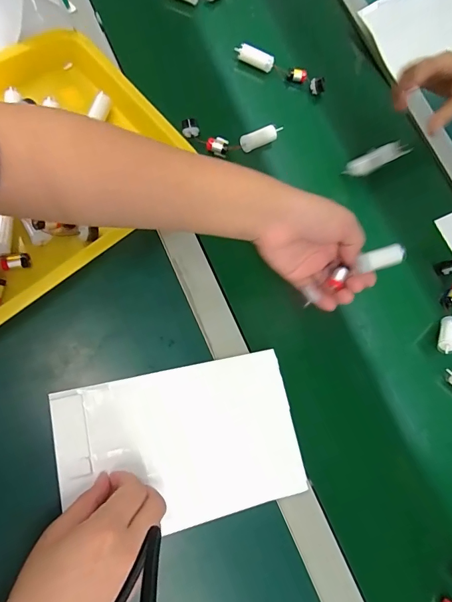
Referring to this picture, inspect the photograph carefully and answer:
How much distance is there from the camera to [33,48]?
455 mm

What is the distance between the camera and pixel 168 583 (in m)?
0.354

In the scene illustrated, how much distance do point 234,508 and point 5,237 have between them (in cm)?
36.2

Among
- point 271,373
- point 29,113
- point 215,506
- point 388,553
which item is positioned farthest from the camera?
point 388,553

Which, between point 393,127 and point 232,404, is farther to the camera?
point 393,127

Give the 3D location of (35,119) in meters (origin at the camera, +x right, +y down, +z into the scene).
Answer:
(-0.140, -0.133, 0.280)

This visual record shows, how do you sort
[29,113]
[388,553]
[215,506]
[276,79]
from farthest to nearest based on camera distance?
[276,79] > [388,553] > [215,506] > [29,113]

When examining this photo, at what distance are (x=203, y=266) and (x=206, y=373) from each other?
12.5 cm

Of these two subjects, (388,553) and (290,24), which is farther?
(290,24)

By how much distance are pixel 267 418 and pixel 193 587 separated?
0.564 ft

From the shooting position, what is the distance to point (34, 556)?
28.7 centimetres

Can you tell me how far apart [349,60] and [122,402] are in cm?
63.6

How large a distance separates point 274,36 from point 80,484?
68.3 centimetres

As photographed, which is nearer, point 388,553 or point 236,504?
point 236,504

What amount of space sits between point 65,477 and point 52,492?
0.017 m

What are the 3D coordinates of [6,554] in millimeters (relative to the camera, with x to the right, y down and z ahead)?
(-186, 214, 322)

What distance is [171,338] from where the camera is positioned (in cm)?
42.7

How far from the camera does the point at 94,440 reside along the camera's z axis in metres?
0.375

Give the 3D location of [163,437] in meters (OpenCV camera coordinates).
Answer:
(-0.064, 0.140, 0.390)

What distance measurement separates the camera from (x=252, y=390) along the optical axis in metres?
0.415

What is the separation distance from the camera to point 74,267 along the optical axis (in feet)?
1.285

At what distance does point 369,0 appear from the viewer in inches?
24.87

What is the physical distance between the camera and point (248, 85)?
580mm
